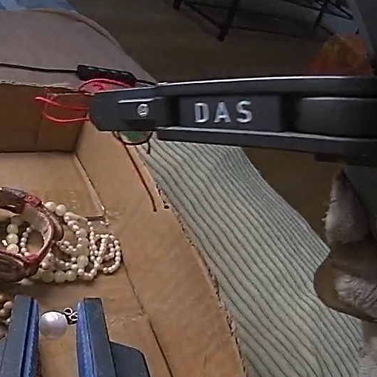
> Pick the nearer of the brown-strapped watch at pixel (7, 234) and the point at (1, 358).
The point at (1, 358)
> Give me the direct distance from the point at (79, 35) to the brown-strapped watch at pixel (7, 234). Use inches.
Roughly 15.0 inches
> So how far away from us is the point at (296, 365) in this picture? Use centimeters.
Roughly 29.9 centimeters
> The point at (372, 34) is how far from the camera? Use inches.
Roughly 4.2 inches
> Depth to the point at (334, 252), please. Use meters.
Roughly 0.150 meters
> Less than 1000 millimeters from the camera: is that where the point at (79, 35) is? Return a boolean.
True
